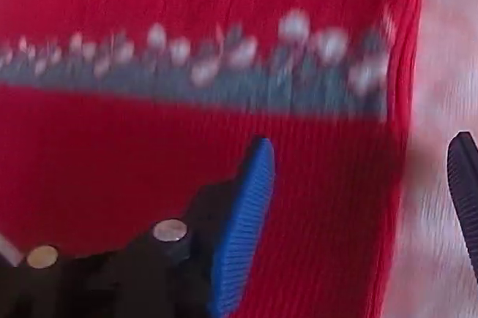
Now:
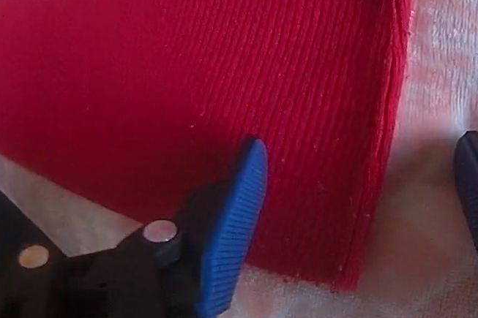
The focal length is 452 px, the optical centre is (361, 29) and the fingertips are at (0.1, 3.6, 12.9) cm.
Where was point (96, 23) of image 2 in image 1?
[99, 149]
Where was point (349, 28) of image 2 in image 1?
[339, 212]
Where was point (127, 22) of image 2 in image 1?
[127, 156]
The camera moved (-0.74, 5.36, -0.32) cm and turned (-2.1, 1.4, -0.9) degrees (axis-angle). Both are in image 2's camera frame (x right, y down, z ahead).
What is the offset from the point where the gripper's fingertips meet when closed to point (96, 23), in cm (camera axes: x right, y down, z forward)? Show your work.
Same point in image 1: (99, 149)
Lens distortion: too large to triangulate
Depth by eye ≈ 19.5 cm
Right of the camera ≈ -13.0 cm
Down from the camera ≈ -0.3 cm
From the fingertips = (right, down, depth) − fingertips = (-13.0, -0.3, 19.5) − (0.1, 3.6, 12.9) = (-13.1, -3.9, 6.6) cm
Is that point where the fingertips would close? no
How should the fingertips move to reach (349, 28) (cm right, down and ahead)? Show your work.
Same point in image 1: (339, 212)
Lens distortion: significant, but it mostly cancels in the depth
Without the rotation = (339, 212) rotated by (2.1, -1.4, 0.9) degrees = (326, 193)
Shift in y = 193 − 28 = 165 px
Pixels from centre = 193 − 29 = 164 px
Depth = (focal length × move down − pixels from centre × move ahead) ÷ shift = (452 × 5.36 − 164 × (-0.32)) ÷ 165 = (2422.72 − (-52.48)) ÷ 165 = 2475.2 ÷ 165 = 15.0 cm
Right of the camera = (x − centre x) × depth ÷ focal length = (349 − 361) × 15.0 ÷ 452 = -0.4 cm
Down from the camera = (y − centre y) × depth ÷ focal length = (28 − 29) × 15.0 ÷ 452 = 0.0 cm
From the fingertips = (right, down, depth) − fingertips = (-0.4, 0.0, 15.0) − (0.1, 3.6, 12.9) = (-0.5, -3.6, 2.1) cm
Is that point where the fingertips would close? no
